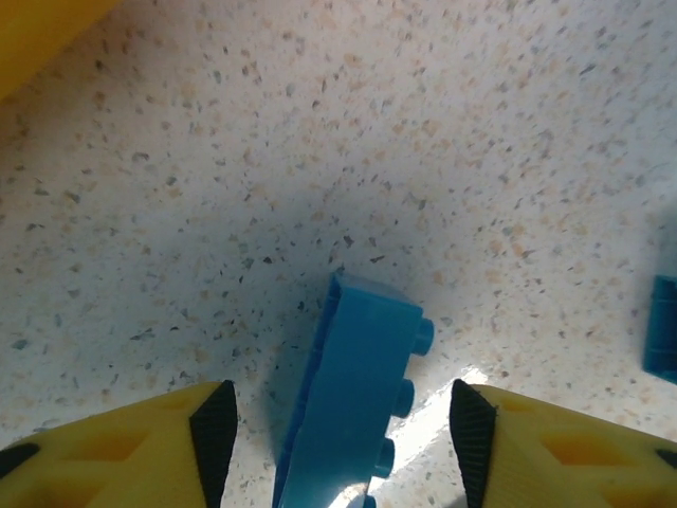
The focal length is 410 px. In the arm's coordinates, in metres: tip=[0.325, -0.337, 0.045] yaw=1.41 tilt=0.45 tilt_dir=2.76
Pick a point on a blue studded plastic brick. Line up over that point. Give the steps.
Blue studded plastic brick: at (661, 333)
Where the gripper would land: (344, 404)
Error right in the picture ≈ 0.102 m
Error up in the picture ≈ 0.007 m
Picture right, in the arm's axes = (cos(yaw), sin(yaw)) = (cos(1.41), sin(1.41)) = (0.160, 0.987)
Picture up, in the arm's axes = (-sin(yaw), cos(yaw)) = (-0.987, 0.160)
Move = error right × picture right + error up × picture up = 0.102 × (0.160, 0.987) + 0.007 × (-0.987, 0.160) = (0.009, 0.102) m
Goal = tip + move = (0.325, -0.337) + (0.009, 0.102) = (0.334, -0.235) m
Length of the move = √(0.009² + 0.102²) = 0.102 m
Lined up already (within 0.02 m)? 0.102 ≥ 0.02, so no
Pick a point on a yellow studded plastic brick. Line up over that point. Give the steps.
Yellow studded plastic brick: at (36, 26)
Where the gripper would land: (344, 404)
Error right in the picture ≈ -0.064 m
Error up in the picture ≈ 0.081 m
Picture right, in the arm's axes = (cos(yaw), sin(yaw)) = (cos(1.41), sin(1.41)) = (0.160, 0.987)
Picture up, in the arm's axes = (-sin(yaw), cos(yaw)) = (-0.987, 0.160)
Move = error right × picture right + error up × picture up = -0.064 × (0.160, 0.987) + 0.081 × (-0.987, 0.160) = (-0.090, -0.050) m
Goal = tip + move = (0.325, -0.337) + (-0.090, -0.050) = (0.235, -0.387) m
Length of the move = √((-0.090)² + (-0.050)²) = 0.103 m
Lined up already (within 0.02 m)? 0.103 ≥ 0.02, so no
